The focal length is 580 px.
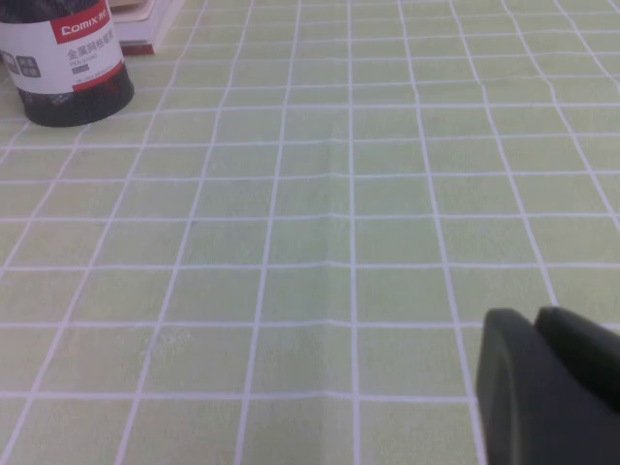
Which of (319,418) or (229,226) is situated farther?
(229,226)

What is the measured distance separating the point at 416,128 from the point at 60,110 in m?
0.253

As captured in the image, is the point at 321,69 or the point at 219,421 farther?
the point at 321,69

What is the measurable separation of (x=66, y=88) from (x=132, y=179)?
95mm

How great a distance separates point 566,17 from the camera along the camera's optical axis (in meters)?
0.512

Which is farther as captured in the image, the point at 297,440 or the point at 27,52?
the point at 27,52

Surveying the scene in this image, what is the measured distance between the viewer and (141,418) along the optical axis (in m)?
0.248

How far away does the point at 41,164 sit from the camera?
397mm

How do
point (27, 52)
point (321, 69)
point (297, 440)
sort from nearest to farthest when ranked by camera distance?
1. point (297, 440)
2. point (27, 52)
3. point (321, 69)

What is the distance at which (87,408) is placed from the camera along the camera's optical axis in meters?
0.254

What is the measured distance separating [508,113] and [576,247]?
0.134m

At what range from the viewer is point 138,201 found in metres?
0.360

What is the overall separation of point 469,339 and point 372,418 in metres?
0.060

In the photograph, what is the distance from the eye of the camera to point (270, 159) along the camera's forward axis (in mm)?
383

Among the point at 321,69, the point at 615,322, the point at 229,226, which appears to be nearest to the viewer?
the point at 615,322

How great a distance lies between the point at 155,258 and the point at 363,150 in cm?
15.2

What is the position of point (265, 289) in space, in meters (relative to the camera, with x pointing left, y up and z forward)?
(0.019, -0.026, 0.298)

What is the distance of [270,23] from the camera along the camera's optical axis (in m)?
0.545

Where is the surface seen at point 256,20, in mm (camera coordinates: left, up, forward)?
(43, 205, 551)

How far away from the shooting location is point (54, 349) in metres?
0.279

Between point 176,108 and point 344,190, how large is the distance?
16.3 cm

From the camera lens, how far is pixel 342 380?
0.255 m

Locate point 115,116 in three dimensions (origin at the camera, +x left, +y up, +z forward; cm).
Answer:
(13.8, 9.1, 43.6)
